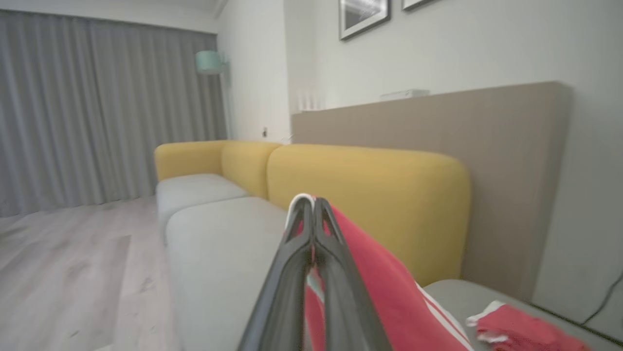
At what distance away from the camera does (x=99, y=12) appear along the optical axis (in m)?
2.43

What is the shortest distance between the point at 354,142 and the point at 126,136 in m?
2.91

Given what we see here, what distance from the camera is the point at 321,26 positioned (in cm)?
181.8

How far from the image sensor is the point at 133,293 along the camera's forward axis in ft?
3.81

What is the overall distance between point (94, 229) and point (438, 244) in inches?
100.61

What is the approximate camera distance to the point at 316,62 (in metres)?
1.92

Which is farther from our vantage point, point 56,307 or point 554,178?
point 56,307

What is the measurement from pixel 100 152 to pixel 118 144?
19.8 centimetres

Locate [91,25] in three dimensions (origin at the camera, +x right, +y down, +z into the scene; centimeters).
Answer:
(-241.5, -176.9, 244.4)

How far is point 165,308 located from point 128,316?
0.15 meters

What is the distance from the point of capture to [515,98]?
698 mm

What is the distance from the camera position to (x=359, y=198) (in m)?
0.87

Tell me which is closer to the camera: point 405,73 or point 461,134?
point 461,134

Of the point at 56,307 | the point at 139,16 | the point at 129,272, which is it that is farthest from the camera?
the point at 139,16

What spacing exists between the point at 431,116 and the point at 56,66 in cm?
361.6

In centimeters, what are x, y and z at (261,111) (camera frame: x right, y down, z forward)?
(-47.8, -71.7, 227.7)

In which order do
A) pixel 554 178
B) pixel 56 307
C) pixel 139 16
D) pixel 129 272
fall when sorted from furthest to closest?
pixel 139 16
pixel 129 272
pixel 56 307
pixel 554 178

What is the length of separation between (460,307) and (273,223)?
0.76m

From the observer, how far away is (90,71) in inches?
98.69

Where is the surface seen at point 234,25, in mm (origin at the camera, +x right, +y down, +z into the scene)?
(-843, -1762, 2549)

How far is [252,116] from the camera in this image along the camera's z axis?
8.184ft

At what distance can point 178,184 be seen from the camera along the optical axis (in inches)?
76.25

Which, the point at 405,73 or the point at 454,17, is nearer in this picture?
the point at 454,17
